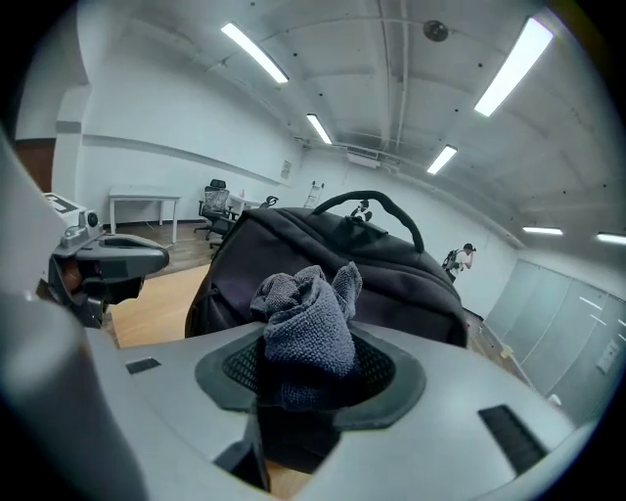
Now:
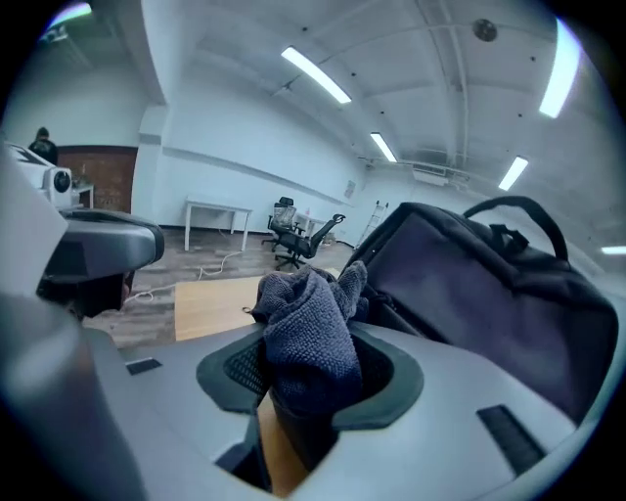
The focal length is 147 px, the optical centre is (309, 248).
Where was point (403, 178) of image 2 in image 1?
[338, 159]
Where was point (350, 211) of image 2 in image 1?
[286, 192]
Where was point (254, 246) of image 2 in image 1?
[186, 235]
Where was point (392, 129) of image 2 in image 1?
[329, 112]
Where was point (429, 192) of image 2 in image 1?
[362, 173]
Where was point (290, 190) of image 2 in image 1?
[223, 171]
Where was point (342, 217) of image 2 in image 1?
[275, 199]
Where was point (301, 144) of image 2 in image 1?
[235, 122]
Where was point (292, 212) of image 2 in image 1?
[225, 196]
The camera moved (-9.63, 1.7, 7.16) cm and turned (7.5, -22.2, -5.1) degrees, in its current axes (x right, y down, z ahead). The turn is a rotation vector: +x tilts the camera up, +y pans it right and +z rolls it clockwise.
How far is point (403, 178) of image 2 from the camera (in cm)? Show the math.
Same point in image 1: (338, 159)
Lens distortion: too large to triangulate
Depth ≈ 393.7 cm
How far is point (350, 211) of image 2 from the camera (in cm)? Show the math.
Same point in image 1: (286, 192)
Lens distortion: small
With the camera's turn undone = (286, 192) rotated by (-7.5, 22.2, 5.1) degrees = (348, 213)
Parallax in x = 348 - 350 = -2 px, too small to triangulate
Depth ≈ 522.7 cm
